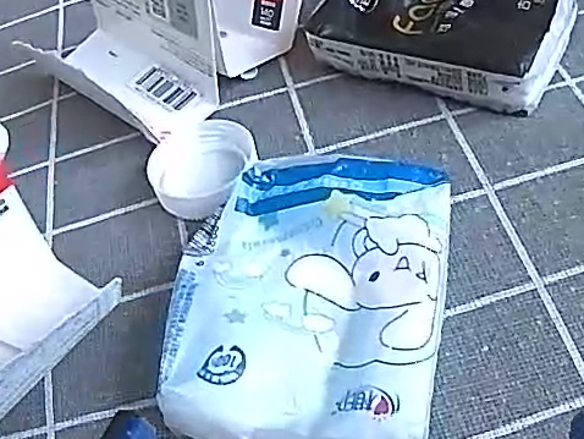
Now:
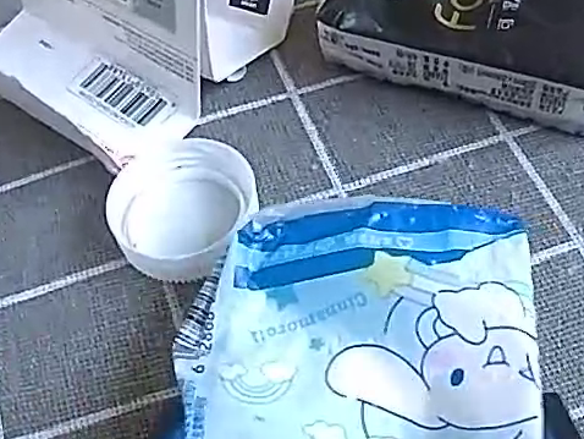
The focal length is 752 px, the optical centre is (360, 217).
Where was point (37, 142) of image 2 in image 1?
[104, 124]
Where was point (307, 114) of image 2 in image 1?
[298, 101]
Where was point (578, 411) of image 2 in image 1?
[463, 306]
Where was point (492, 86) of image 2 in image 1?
[432, 75]
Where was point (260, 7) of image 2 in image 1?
[273, 25]
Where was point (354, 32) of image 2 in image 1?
[331, 38]
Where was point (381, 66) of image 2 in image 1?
[351, 64]
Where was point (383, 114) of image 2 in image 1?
[357, 101]
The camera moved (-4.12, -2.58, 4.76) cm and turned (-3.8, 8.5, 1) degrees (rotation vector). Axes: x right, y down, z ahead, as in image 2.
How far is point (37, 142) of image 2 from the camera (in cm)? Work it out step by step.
Same point in image 1: (104, 124)
Lens distortion: too large to triangulate
Estimated depth ≈ 17.2 cm
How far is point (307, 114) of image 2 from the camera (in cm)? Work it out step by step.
Same point in image 1: (298, 101)
Lens distortion: small
With the camera's turn undone = (298, 101) rotated by (3.8, -8.5, -1) degrees = (179, 48)
Shift in x = 179 − 307 = -128 px
Pixels from centre = 179 − 360 = -181 px
Depth = (focal length × move right − pixels from centre × move ahead) / shift = (752 × (-4.12) − (-181) × 4.76) / (-128) = (-3098.24 − (-861.56)) / (-128) = -2236.68 / (-128) = 17.5 cm
